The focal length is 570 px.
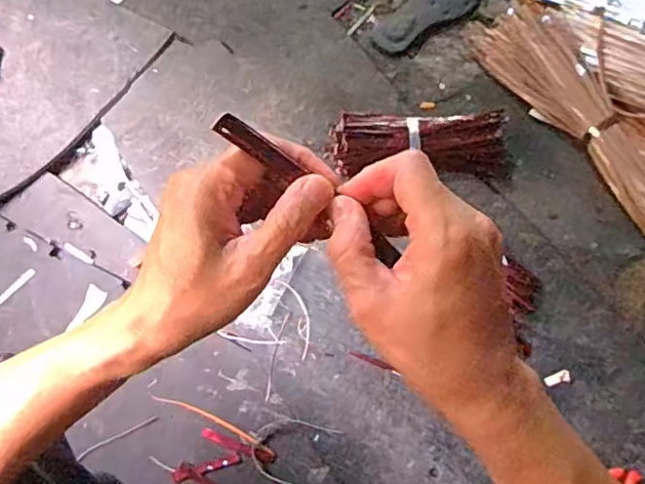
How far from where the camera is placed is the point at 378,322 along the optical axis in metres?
0.287

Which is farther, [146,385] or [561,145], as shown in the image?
[561,145]

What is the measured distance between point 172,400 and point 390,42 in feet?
2.329

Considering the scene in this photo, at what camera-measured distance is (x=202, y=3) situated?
107.3 centimetres

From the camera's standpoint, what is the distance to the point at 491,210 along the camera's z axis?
2.841ft

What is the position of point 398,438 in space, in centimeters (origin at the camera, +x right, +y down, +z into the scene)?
(9.4, 24.9, 72.1)

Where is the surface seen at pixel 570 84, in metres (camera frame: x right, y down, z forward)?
(0.386, -0.246, 0.965)

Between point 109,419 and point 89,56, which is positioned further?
point 89,56

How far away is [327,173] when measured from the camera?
311 millimetres

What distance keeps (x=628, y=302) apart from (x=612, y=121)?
0.935 feet

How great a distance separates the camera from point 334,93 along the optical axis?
37.77 inches

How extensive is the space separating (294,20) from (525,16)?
0.394m

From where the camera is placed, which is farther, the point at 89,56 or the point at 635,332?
the point at 89,56

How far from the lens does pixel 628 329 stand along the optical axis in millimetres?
798

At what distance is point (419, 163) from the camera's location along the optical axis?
0.286 m

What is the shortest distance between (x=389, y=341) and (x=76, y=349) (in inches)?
6.61

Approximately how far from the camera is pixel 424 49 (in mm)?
1031

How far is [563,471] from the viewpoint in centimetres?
28.4

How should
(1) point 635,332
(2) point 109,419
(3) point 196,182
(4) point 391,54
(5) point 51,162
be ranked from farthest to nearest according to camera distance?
(4) point 391,54 → (5) point 51,162 → (1) point 635,332 → (2) point 109,419 → (3) point 196,182

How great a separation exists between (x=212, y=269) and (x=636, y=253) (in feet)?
2.496

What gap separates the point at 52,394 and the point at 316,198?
0.179 meters

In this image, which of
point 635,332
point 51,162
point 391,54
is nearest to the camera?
point 635,332

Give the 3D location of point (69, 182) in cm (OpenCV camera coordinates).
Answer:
(-42.5, -9.8, 92.6)
